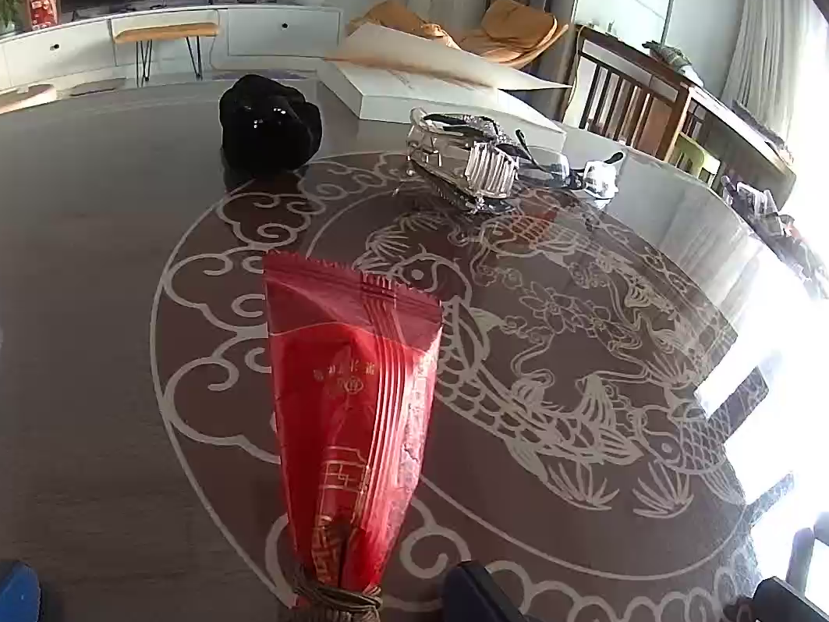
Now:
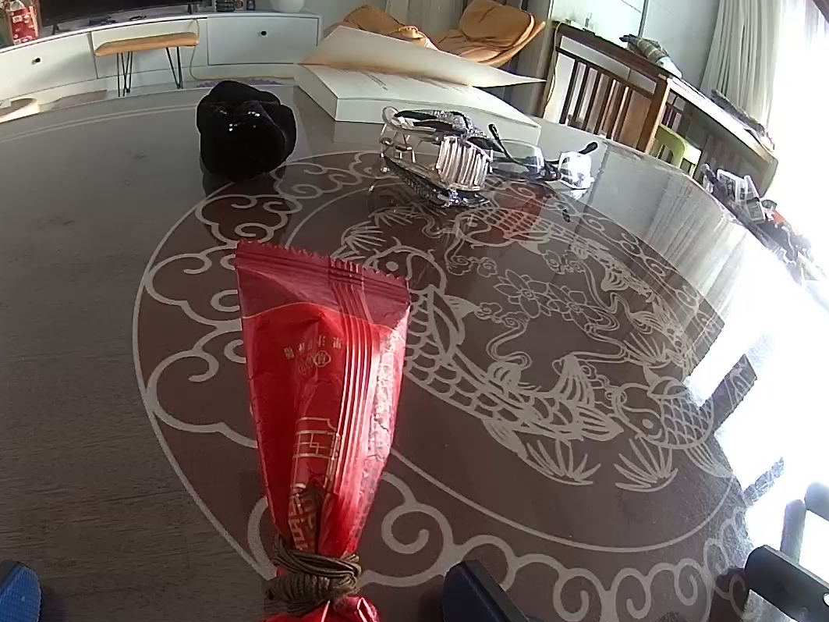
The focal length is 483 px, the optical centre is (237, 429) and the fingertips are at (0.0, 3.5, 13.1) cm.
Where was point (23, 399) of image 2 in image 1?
[33, 403]
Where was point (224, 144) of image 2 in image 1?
[247, 141]
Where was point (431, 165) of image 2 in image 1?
[458, 169]
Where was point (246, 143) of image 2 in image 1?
[270, 140]
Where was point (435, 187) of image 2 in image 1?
[462, 194]
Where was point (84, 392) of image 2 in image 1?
[97, 397]
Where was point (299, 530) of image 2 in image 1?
[323, 562]
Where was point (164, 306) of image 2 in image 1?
[183, 308]
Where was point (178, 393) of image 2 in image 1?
[197, 402]
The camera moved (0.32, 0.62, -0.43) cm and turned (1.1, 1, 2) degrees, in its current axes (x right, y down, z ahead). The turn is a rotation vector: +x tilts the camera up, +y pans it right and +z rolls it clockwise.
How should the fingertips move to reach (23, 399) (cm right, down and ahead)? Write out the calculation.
Match in image 1: (33, 403)
Lens distortion: small
With the camera's turn undone = (33, 403) rotated by (-1.1, -1, -2) degrees = (23, 419)
Disparity in y = 419 − 399 = 20 px
Pixels from centre = 419 − 429 = -10 px
Depth = (focal length × move down − pixels from centre × move ahead) ÷ disparity = (483 × 0.62 − (-10) × (-0.43)) ÷ 20 = (299.46 − 4.3) ÷ 20 = 295.16 ÷ 20 = 14.8 cm
Right of the camera ≈ -7.1 cm
Down from the camera ≈ -1.0 cm
From the fingertips = (right, down, depth) − fingertips = (-7.1, -1.0, 14.8) − (0.0, 3.5, 13.1) = (-7.1, -4.5, 1.7) cm
Would closing now pinch that exact spot? no
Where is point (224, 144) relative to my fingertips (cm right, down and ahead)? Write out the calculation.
Match in image 1: (247, 141)
Lens distortion: too large to triangulate
Estimated depth ≈ 21.1 cm
Right of the camera ≈ -0.6 cm
Down from the camera ≈ -14.2 cm
From the fingertips = (right, down, depth) − fingertips = (-0.6, -14.2, 21.1) − (0.0, 3.5, 13.1) = (-0.6, -17.7, 8.0) cm
Would closing now pinch that exact spot? no
